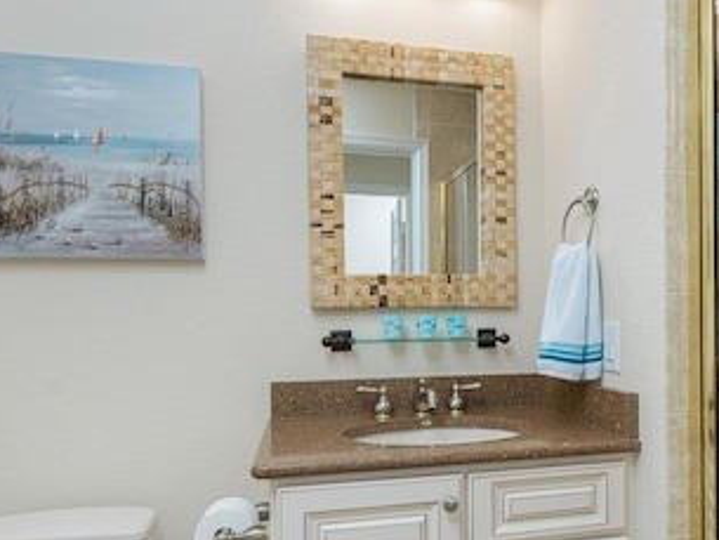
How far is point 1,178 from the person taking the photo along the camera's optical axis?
184 centimetres

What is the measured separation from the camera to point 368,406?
6.15 ft

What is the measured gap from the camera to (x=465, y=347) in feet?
6.33

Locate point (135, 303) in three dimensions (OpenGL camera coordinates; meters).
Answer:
(-0.60, -0.10, -1.86)

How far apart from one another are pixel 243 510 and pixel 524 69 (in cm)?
156

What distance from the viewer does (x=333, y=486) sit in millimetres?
1257

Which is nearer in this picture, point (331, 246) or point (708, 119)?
point (708, 119)

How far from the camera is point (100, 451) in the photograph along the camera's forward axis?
1808mm

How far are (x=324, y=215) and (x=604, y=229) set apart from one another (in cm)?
82

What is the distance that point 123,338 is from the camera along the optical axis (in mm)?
1847

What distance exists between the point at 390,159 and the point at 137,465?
3.74 ft

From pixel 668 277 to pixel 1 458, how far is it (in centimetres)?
175

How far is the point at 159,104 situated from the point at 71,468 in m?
1.02

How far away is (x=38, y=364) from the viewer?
1823 mm

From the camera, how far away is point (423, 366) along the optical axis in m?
1.91

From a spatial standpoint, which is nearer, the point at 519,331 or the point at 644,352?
the point at 644,352

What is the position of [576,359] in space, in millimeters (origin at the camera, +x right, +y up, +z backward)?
(567, -233, -1510)

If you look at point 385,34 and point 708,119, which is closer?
point 708,119

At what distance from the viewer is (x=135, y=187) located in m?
1.86

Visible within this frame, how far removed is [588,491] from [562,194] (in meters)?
0.92

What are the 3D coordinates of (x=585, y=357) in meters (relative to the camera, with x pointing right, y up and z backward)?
(0.59, -0.23, -1.51)
